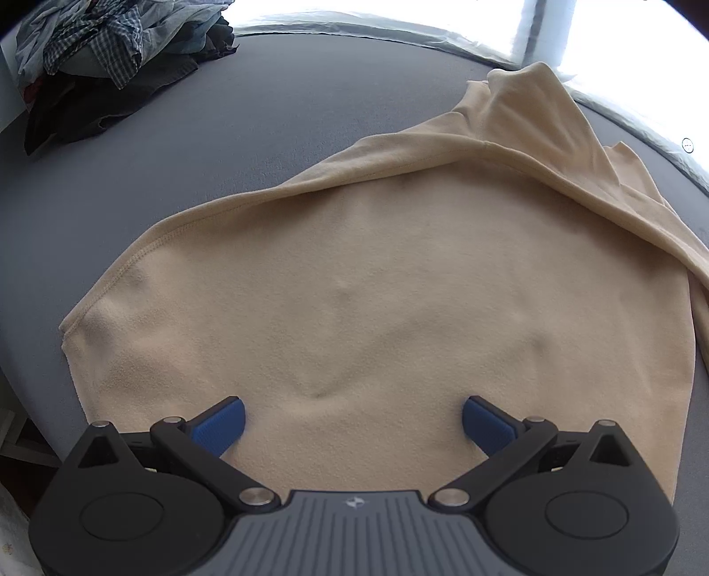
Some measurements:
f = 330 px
The actual distance between the spot at (341, 236) and the grey table located at (222, 133) is close to 18.4 cm.
The extra depth of the grey table located at (222, 133) over the spot at (276, 480) is 12.6 cm.
The spot at (413, 259) lies at a distance from the spot at (221, 144) of about 20.2 cm.
The picture puts the spot at (413, 259) at a depth of 17.8 cm.
The spot at (407, 349) sits 15.4 cm from the camera.
